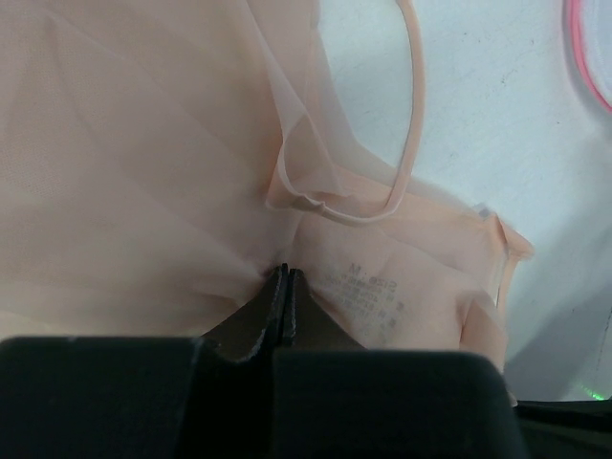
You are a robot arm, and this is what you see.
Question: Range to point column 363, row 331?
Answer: 6.6 inches

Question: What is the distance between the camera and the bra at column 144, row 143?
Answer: 5.1 inches

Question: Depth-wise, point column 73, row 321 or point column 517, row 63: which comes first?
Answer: Point column 73, row 321

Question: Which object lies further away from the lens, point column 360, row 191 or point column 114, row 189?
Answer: Point column 360, row 191

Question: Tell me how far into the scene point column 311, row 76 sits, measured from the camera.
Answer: 5.8 inches

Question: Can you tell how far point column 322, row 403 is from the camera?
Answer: 1.2 inches

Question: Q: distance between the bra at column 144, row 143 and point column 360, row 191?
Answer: 3.4 inches

